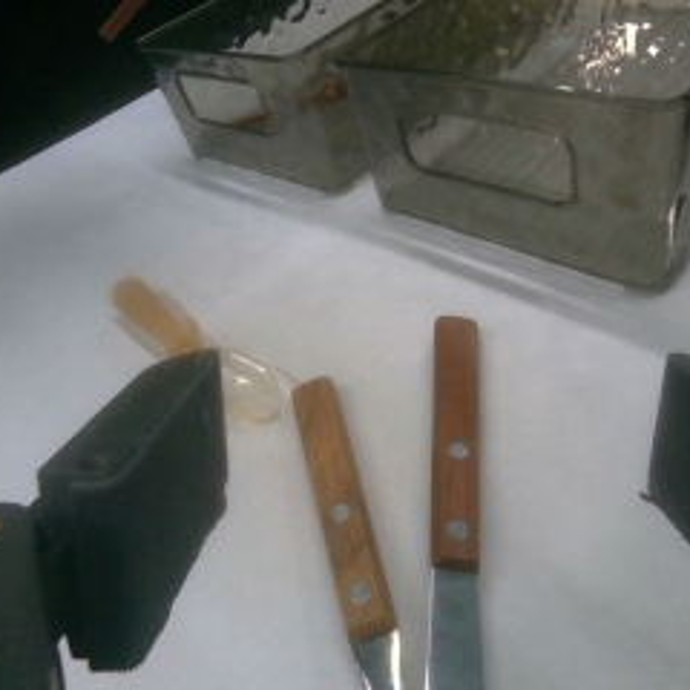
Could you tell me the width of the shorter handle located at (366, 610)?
1.5 centimeters
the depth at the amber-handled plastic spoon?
29.3 centimeters
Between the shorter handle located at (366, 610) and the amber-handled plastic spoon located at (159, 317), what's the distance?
18.4 centimeters
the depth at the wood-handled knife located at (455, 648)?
15.9 centimeters
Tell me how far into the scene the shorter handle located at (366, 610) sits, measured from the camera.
16.2 centimeters
